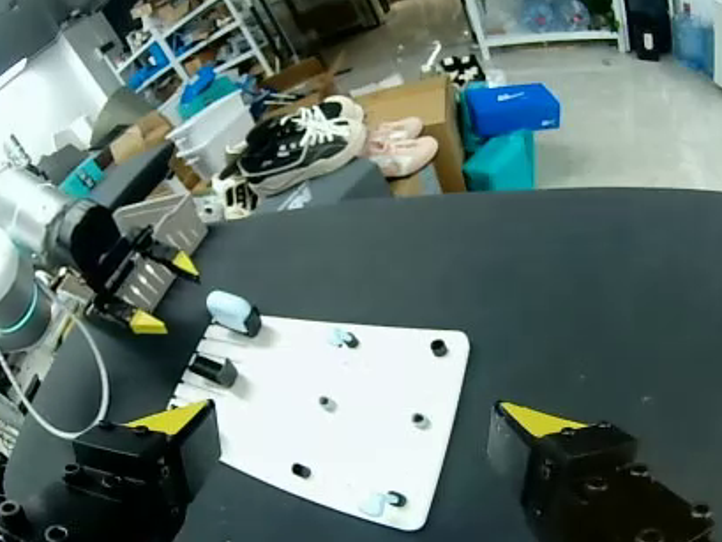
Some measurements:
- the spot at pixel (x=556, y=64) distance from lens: 2093 mm
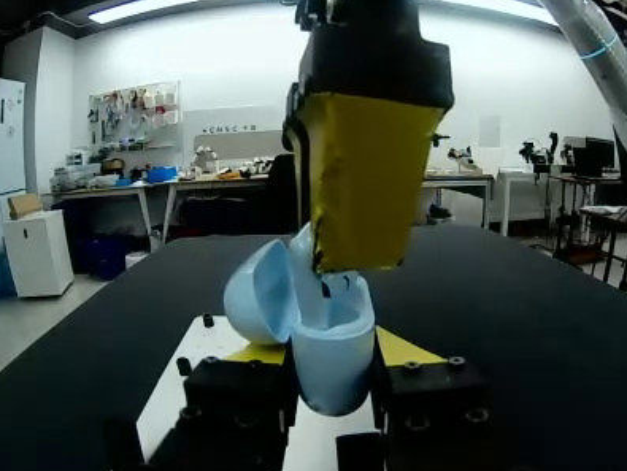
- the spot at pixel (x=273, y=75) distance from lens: 2849 mm
